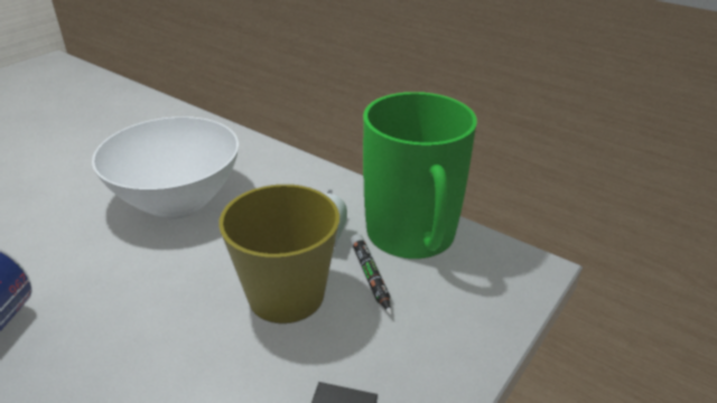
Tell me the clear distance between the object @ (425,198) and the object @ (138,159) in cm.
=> 12.1 centimeters
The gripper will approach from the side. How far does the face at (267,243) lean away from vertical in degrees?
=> 10°
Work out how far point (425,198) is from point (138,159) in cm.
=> 30.2 centimeters
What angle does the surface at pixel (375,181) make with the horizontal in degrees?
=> 89°
